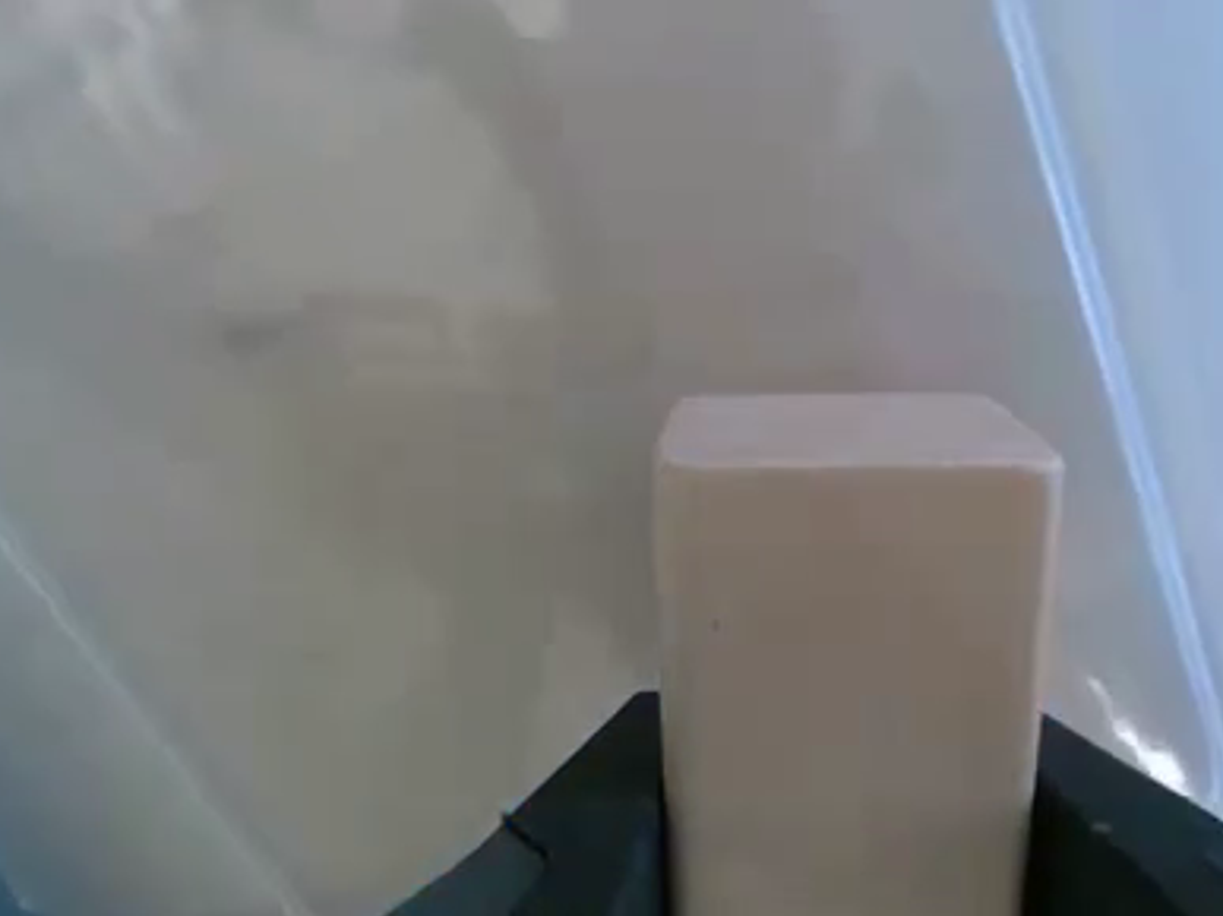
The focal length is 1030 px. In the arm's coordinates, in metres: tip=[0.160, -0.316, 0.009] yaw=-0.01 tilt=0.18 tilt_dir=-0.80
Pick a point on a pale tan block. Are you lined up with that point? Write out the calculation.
Pale tan block: pixel (851, 715)
Where the gripper would land: (812, 745)
Error right in the picture ≈ -0.003 m
Error up in the picture ≈ 0.023 m
Picture right, in the arm's axes = (cos(yaw), sin(yaw)) = (cos(-0.01), sin(-0.01)) = (1.000, -0.010)
Picture up, in the arm's axes = (-sin(yaw), cos(yaw)) = (0.010, 1.000)
Move = error right * picture right + error up * picture up = -0.003 * (1.000, -0.010) + 0.023 * (0.010, 1.000) = (-0.003, 0.023) m
Goal = tip + move = (0.160, -0.316) + (-0.003, 0.023) = (0.157, -0.293) m
Distance to move = sqrt((-0.003)^2 + 0.023^2) = 0.023 m
Lined up (within 0.02 m)? 0.023 >= 0.02, so no
